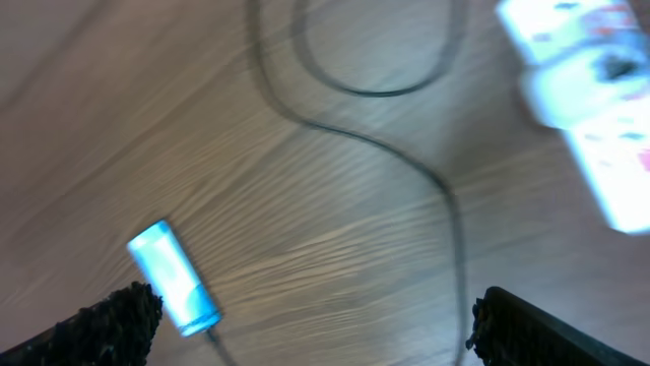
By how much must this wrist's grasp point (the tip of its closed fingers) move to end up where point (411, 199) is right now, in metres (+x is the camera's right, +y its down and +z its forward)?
(0.089, -0.017, 0.234)

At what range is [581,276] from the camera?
0.29m

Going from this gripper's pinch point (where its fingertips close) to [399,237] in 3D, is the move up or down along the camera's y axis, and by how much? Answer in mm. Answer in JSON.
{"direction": "down", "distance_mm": 23}

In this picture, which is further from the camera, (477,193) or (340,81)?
(340,81)

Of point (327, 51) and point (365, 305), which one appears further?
point (365, 305)

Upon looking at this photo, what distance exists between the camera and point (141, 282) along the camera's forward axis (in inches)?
18.92

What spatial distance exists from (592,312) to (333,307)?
249 millimetres

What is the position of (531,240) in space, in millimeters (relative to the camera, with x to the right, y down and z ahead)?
(192, 54, 300)

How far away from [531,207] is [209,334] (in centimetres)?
42.6

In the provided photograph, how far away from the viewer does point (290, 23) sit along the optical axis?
1.093ft

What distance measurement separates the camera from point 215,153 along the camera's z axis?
1.291ft

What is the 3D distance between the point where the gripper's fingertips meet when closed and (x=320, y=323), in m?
0.33

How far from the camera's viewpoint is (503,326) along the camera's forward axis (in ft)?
0.28

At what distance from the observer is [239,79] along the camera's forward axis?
0.36m

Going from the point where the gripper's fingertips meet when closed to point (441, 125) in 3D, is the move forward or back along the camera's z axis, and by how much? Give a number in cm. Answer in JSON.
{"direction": "forward", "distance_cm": 21.1}

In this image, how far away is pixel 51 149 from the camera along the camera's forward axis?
49.0 centimetres

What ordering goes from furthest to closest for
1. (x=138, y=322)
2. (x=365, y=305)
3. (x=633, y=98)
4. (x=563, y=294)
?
1. (x=365, y=305)
2. (x=563, y=294)
3. (x=633, y=98)
4. (x=138, y=322)

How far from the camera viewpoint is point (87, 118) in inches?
17.79

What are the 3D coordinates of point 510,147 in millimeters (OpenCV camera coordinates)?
(167, -30, 291)

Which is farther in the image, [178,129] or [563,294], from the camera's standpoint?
[178,129]

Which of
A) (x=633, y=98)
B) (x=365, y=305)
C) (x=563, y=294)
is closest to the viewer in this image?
(x=633, y=98)

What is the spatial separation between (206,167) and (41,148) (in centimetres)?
30.3

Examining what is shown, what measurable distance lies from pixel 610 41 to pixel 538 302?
8.94 inches

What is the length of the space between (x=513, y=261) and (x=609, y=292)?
7.9 centimetres

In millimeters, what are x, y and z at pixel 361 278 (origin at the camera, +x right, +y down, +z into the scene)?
(43, 106, 364)

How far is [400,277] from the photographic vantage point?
0.35 m

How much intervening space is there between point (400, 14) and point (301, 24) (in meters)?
0.10
